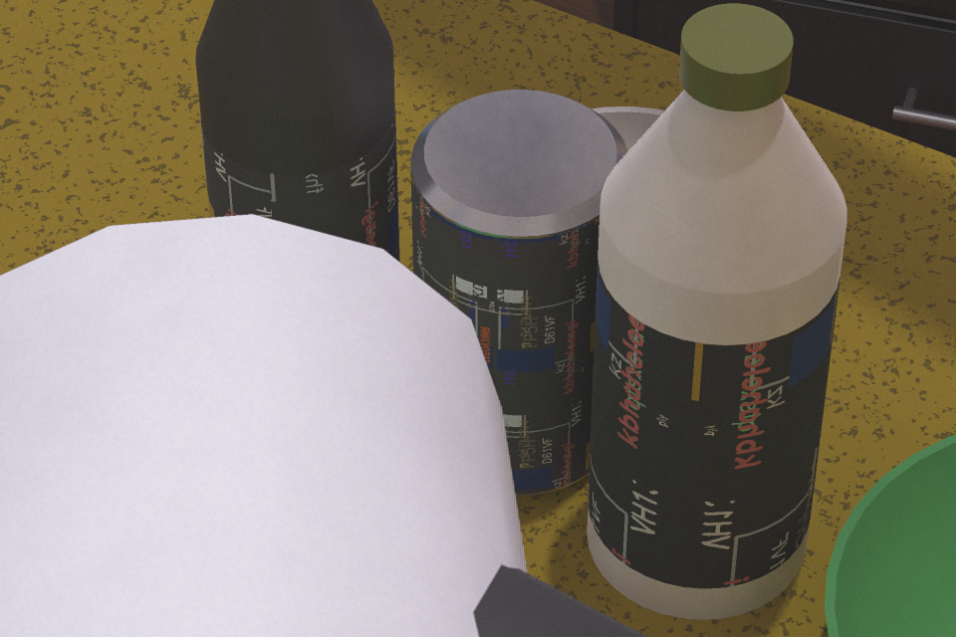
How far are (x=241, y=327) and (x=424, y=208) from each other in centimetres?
44.3

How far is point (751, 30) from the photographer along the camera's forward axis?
0.752 meters

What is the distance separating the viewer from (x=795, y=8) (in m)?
2.266

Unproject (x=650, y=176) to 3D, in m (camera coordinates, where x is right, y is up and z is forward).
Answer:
(0.048, 0.039, 0.772)

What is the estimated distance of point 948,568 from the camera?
0.867 meters

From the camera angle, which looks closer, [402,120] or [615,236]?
[615,236]

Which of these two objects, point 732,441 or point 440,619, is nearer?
point 440,619

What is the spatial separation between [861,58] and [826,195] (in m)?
1.528

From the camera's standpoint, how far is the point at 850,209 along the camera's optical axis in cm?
100.1

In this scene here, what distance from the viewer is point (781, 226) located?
2.513 ft

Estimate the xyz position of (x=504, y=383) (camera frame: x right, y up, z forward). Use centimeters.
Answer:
(0.8, -2.0, 86.2)

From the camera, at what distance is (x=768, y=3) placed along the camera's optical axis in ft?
7.450

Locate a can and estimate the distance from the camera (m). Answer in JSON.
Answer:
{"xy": [521, 259], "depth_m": 0.825}

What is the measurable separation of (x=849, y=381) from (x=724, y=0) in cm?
137.3

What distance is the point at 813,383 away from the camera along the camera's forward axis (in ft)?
2.666

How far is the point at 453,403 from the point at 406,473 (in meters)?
0.026

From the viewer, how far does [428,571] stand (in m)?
0.373

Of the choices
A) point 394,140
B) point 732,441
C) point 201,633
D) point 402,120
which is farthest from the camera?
point 402,120
